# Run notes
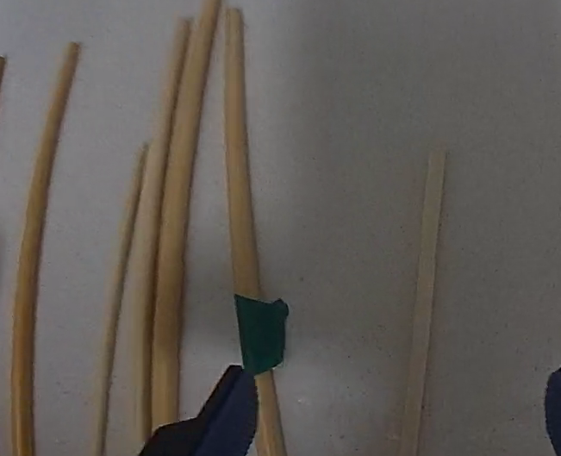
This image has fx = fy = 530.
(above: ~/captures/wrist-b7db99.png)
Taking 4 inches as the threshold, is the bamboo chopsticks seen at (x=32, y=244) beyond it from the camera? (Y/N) Y
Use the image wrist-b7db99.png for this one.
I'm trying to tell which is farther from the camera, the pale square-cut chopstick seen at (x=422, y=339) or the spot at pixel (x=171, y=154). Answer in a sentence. The spot at pixel (x=171, y=154) is further.
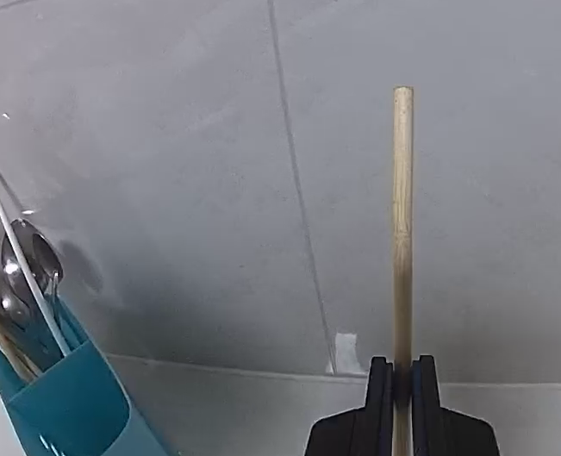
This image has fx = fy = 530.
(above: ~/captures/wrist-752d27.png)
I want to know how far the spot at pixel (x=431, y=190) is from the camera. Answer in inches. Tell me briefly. Roughly 11.3 inches from the viewpoint.
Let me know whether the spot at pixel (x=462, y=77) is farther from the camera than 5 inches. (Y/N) Y
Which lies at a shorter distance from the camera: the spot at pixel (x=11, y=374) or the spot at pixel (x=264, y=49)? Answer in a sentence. That would be the spot at pixel (x=264, y=49).
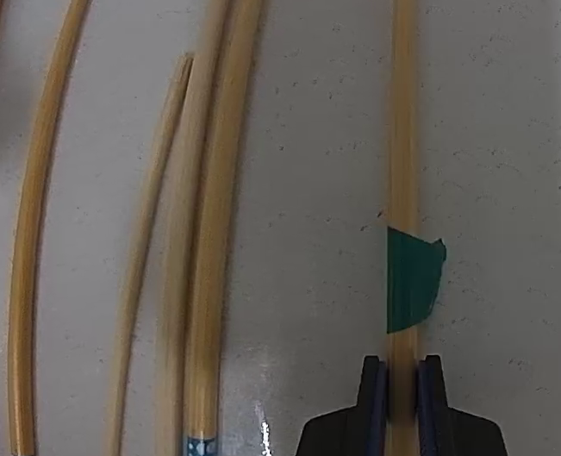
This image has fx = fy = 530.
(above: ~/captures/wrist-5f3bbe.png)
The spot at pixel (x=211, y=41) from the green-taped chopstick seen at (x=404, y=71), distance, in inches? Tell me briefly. 2.0 inches
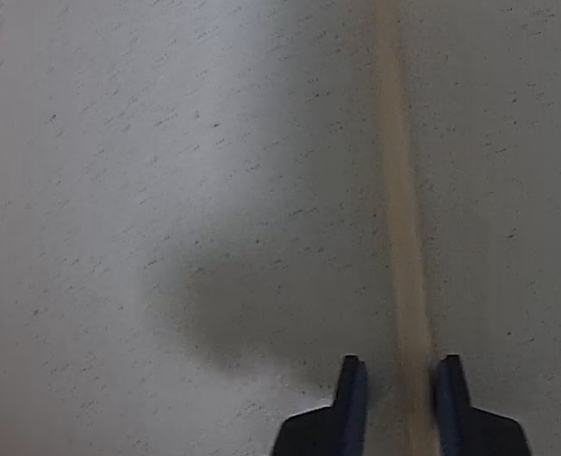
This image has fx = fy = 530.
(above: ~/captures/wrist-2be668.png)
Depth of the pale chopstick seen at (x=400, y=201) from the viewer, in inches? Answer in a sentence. It's about 5.0 inches away.
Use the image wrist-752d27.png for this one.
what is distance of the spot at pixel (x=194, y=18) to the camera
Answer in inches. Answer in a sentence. It's 10.0 inches away.
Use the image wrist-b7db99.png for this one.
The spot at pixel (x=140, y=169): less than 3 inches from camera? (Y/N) N
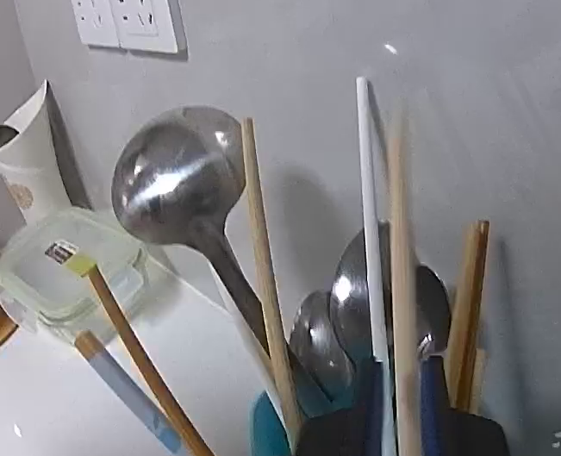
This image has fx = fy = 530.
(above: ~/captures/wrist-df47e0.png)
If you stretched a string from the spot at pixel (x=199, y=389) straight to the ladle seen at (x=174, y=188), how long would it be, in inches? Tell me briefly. Straight line: 9.8 inches.
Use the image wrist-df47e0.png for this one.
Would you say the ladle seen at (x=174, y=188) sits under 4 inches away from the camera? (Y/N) N
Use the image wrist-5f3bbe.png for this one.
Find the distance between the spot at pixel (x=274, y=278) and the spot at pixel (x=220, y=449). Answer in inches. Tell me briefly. About 1.9 inches apart.
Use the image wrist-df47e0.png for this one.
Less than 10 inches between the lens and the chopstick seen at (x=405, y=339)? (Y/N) Y
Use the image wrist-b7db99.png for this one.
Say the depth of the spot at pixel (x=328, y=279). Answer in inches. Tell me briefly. About 5.8 inches from the camera.
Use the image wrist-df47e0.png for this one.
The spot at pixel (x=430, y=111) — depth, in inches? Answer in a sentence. I'd say 7.5 inches.
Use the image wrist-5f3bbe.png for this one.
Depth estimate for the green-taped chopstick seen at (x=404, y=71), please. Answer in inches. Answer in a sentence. I'd estimate 5.0 inches.
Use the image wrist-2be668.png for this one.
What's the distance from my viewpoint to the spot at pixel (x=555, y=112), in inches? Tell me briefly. Looks like 4.6 inches.
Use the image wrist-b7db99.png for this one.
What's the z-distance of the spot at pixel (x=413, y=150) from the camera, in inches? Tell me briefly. 5.7 inches, roughly.
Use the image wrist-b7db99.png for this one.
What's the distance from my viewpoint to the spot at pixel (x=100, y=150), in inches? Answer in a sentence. The camera is 6.9 inches from the spot at pixel (x=100, y=150).
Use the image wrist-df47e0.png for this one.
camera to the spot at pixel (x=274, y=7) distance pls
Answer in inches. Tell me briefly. About 8.9 inches.
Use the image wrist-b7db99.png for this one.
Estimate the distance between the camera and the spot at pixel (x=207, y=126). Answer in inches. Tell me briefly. Somewhere near 6.4 inches.
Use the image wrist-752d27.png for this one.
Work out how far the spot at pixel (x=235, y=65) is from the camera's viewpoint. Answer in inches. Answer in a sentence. The spot at pixel (x=235, y=65) sits about 10.5 inches away.
